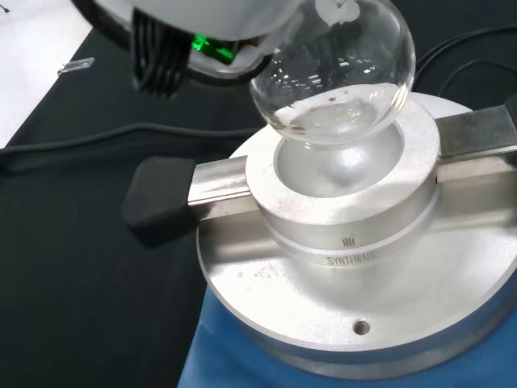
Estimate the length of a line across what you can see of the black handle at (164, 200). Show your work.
True size: about 2.9 cm
Edge pixels: (124, 202), (188, 200)
Size in pixels = sqrt((188 - 124)^2 + (202 - 200)^2) = 64 px
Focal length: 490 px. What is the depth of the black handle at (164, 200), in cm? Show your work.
Depth = focal length * true size / size in pixels = 490 * 2.9 / 64 = 22.2 cm
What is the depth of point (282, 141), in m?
0.216
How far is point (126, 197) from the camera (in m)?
0.219
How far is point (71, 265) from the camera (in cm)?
36.8
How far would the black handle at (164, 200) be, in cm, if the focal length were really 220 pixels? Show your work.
Depth = focal length * true size / size in pixels = 220 * 2.9 / 64 = 10.0 cm
